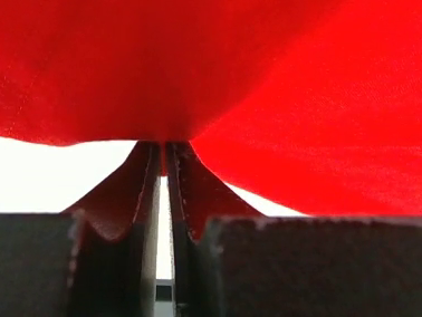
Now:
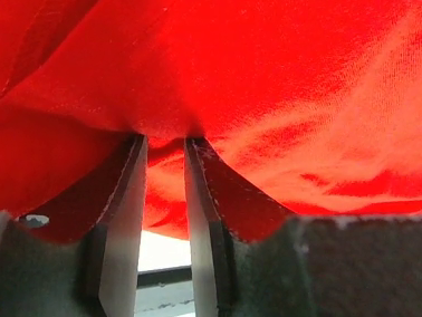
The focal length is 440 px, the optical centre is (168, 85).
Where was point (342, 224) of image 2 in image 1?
on the gripper
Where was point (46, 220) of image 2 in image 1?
on the gripper
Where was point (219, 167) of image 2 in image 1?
on the gripper
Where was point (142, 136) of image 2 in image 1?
moved
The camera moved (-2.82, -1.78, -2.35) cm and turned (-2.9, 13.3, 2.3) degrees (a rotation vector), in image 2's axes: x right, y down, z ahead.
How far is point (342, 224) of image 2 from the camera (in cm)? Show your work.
Same point in image 1: it moves with the camera, so can't triangulate
Depth ≈ 3.3 cm
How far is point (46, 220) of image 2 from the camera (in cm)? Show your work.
Same point in image 1: it moves with the camera, so can't triangulate
Depth ≈ 7.3 cm
